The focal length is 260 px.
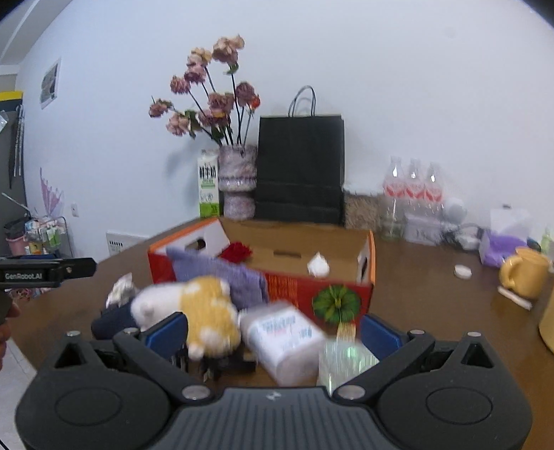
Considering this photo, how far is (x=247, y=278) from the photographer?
0.922 ft

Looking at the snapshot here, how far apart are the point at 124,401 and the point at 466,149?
2.994ft

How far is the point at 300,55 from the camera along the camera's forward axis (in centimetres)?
75.0

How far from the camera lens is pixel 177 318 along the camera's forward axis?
0.365 feet

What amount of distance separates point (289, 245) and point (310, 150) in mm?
316

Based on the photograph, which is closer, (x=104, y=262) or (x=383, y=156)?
(x=104, y=262)

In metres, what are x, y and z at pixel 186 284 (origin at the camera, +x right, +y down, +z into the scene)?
(-0.105, 0.068, 0.288)

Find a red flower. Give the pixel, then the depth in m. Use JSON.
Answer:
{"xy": [237, 252], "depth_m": 0.495}

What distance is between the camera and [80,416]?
0.03m

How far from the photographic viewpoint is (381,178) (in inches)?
30.34

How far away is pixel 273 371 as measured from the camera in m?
0.22

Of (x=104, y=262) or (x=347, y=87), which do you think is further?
(x=347, y=87)

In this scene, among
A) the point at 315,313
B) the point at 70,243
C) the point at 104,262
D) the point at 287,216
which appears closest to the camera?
the point at 315,313

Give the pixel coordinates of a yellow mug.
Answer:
(526, 273)

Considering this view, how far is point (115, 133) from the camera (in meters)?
1.10

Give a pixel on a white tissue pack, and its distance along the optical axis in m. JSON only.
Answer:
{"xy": [284, 337], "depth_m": 0.237}

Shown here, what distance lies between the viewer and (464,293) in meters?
0.38

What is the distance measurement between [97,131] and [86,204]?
454 mm

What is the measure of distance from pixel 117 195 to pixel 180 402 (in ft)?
4.60

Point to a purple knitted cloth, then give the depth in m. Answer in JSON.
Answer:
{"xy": [221, 273], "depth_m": 0.298}

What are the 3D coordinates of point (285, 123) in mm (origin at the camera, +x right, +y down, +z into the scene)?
(26, -299, 733)
